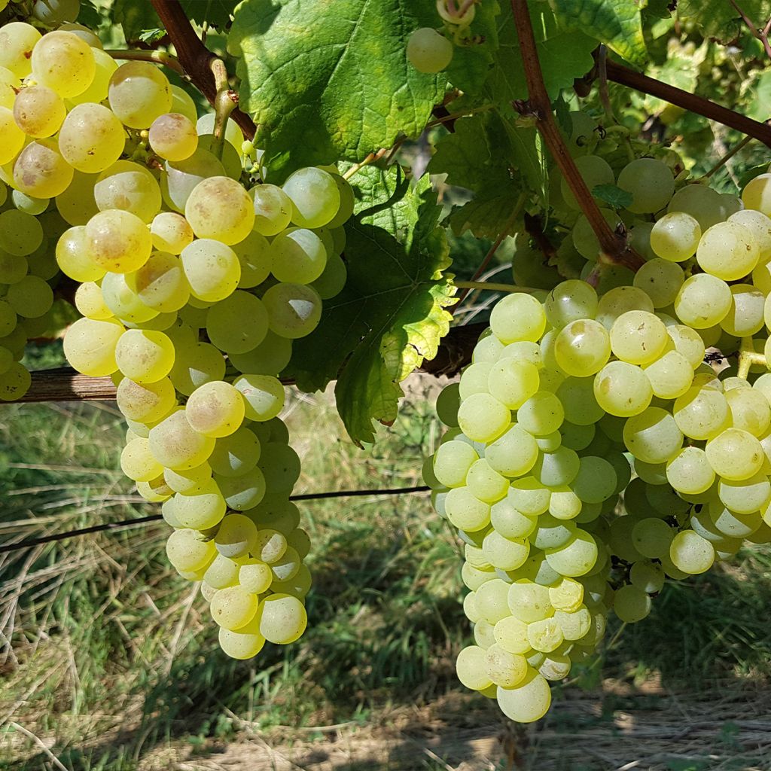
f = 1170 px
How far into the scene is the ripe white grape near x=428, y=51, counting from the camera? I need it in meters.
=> About 0.304 meters.
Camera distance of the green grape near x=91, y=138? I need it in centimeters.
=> 29.8 centimeters, roughly.
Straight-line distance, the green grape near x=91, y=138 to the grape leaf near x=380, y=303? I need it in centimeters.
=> ~11.4 centimeters
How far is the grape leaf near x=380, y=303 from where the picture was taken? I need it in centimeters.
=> About 37.7 centimeters from the camera.
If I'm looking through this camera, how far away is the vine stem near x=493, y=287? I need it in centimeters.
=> Roughly 36.1 centimeters.
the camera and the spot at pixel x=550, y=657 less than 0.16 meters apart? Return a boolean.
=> false
